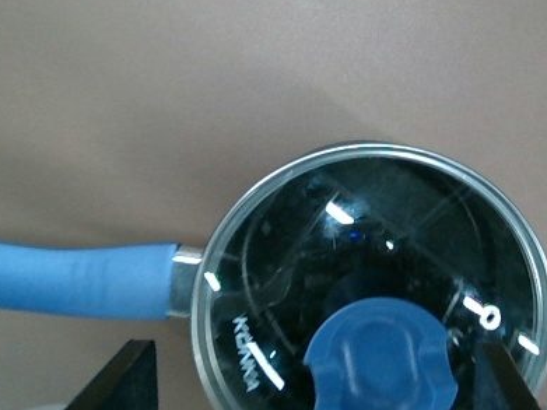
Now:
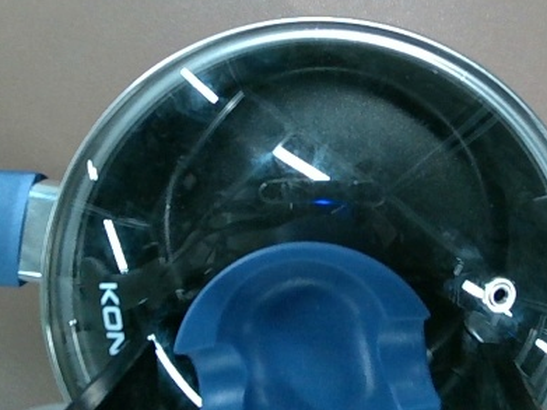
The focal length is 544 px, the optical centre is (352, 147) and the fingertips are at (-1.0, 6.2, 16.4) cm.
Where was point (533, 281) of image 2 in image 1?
[513, 301]
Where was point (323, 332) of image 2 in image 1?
[387, 347]
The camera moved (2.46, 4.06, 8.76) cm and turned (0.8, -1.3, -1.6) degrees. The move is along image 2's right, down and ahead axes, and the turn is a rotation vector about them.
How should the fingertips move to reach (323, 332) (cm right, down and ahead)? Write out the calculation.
Match in image 1: (387, 347)
Lens distortion: small
Without the rotation = (387, 347) rotated by (-0.8, 1.3, 1.6) degrees = (394, 357)
Shift in x = 394 - 323 = 71 px
Pixels from centre = 394 - 352 = 42 px
Depth = (focal length * move right - pixels from centre * move ahead) / shift = (544 * 2.46 - 42 * 8.76) / 71 = (1338.24 - 367.92) / 71 = 970.32 / 71 = 13.7 cm
Right of the camera = (x - centre x) * depth / focal length = (323 - 352) * 13.7 / 544 = -0.7 cm
Down from the camera = (y - centre y) * depth / focal length = (332 - 147) * 13.7 / 544 = 4.7 cm
Offset = (right, down, depth) - fingertips = (-0.7, 4.7, 13.7) - (-1.0, 6.2, 16.4) = (0.3, -1.5, -2.7) cm
Is that point where the fingertips would close? maybe
